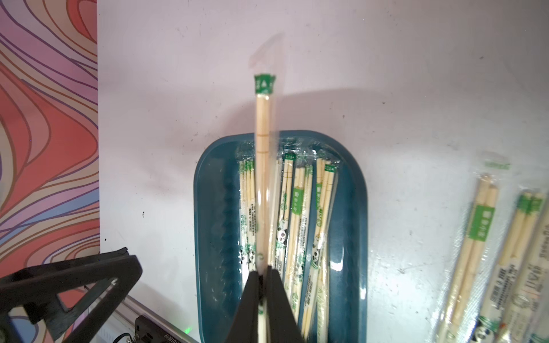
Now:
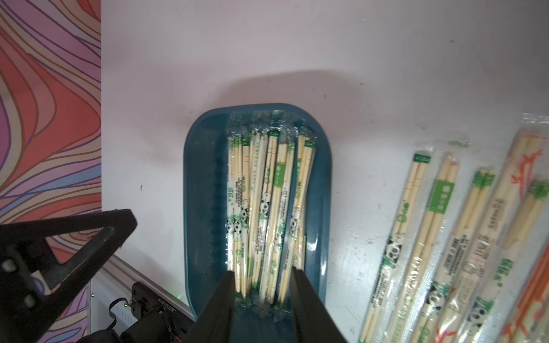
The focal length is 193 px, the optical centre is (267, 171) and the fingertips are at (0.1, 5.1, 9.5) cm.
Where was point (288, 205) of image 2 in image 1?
[308, 233]
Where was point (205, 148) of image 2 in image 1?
[215, 175]
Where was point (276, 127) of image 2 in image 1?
[291, 149]
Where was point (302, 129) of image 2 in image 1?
[321, 152]
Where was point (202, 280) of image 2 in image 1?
[215, 318]
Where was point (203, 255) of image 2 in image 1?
[216, 290]
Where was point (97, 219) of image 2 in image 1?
[100, 270]
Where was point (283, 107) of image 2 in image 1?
[300, 133]
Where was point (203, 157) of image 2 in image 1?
[213, 185]
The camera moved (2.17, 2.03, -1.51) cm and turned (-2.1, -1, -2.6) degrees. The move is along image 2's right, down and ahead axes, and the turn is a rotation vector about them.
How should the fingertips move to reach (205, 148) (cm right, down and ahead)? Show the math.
Match in image 1: (215, 175)
Lens distortion: small, but non-square pixels can throw off triangulation
Depth ≈ 24.4 cm
Right of the camera ≈ -7.8 cm
Down from the camera ≈ -2.7 cm
From the fingertips = (right, down, depth) - fingertips = (-7.8, -2.7, 24.4) - (0.1, 5.1, 9.5) = (-7.9, -7.8, 14.9) cm
Would closing now pinch that exact spot? no
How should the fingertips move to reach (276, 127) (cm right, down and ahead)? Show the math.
Match in image 1: (291, 149)
Lens distortion: small
Without the rotation = (291, 149) rotated by (2.1, 1, 2.6) degrees = (296, 143)
Shift in x = 296 - 276 = 20 px
Pixels from centre = 296 - 267 = 29 px
Depth = (focal length × move right - pixels from centre × move ahead) / shift = (193 × 2.17 - 29 × (-1.51)) / 20 = (418.81 - (-43.79)) / 20 = 462.6 / 20 = 23.1 cm
Right of the camera ≈ 1.1 cm
Down from the camera ≈ -4.9 cm
From the fingertips = (right, down, depth) - fingertips = (1.1, -4.9, 23.1) - (0.1, 5.1, 9.5) = (1.0, -10.0, 13.6) cm
Would closing now pinch that exact spot? no
